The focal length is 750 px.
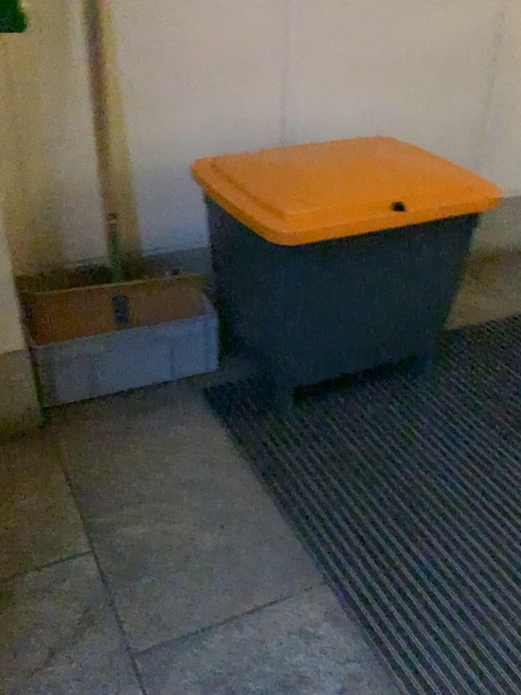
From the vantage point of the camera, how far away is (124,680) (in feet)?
5.25

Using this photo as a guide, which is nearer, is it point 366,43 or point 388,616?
point 388,616

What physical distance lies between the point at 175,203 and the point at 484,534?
4.98 feet

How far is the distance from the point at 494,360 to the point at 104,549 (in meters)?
1.55

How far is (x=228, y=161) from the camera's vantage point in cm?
244

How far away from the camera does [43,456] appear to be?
222cm

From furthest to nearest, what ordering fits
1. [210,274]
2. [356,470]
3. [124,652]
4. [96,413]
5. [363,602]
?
[210,274] > [96,413] > [356,470] > [363,602] > [124,652]

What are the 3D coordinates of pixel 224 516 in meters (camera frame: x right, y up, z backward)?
(-0.10, -0.45, -2.03)

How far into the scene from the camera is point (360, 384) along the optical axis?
255 cm

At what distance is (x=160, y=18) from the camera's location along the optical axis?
2.33 m

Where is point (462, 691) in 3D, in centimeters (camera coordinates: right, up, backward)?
(43, -72, -159)

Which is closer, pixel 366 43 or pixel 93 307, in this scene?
pixel 93 307

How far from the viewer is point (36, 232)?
2.52m

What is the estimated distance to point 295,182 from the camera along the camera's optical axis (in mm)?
2184

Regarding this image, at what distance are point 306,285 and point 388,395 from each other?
599 mm

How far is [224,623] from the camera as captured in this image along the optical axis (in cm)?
173

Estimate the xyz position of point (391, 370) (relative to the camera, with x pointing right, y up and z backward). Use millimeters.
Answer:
(453, -81, -2589)

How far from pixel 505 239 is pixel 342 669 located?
2.39m

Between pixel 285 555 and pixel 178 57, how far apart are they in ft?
5.17

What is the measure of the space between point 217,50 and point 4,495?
60.1 inches

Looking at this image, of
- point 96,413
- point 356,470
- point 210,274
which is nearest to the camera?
point 356,470

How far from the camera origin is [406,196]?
2144mm

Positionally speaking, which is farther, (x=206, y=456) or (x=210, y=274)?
(x=210, y=274)
